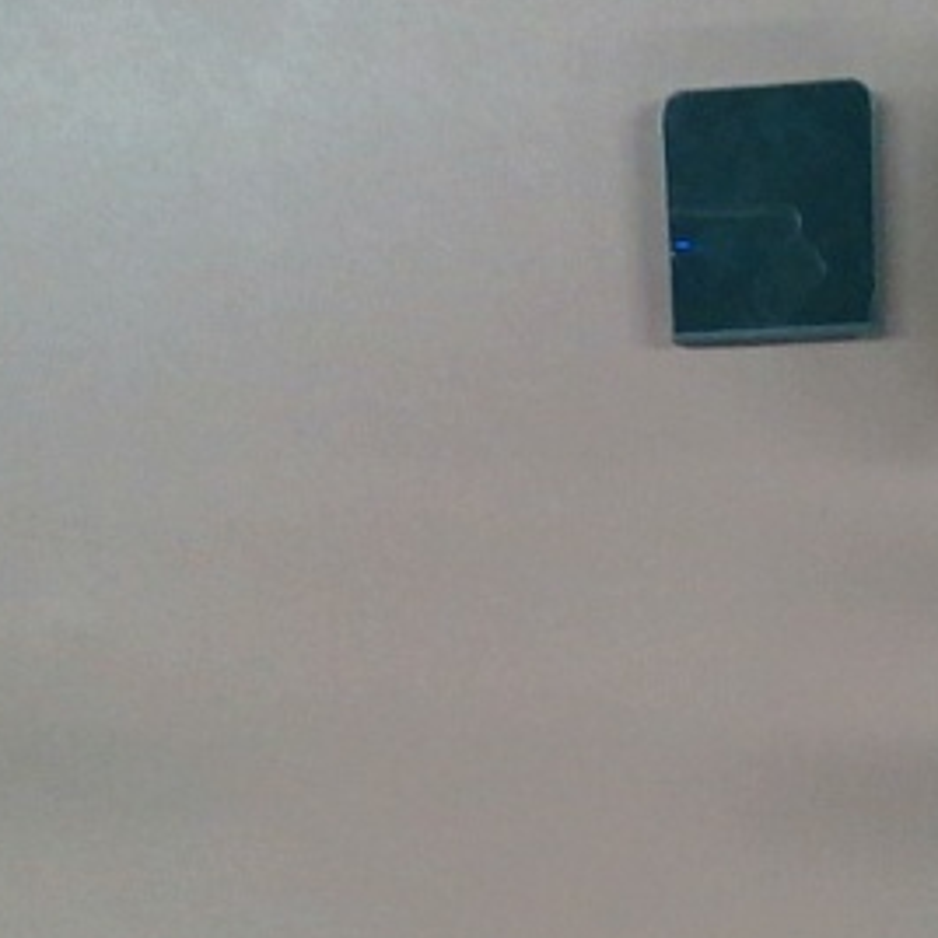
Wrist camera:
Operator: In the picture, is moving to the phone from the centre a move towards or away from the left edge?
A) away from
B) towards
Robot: A
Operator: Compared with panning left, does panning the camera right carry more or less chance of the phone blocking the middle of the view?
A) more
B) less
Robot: A
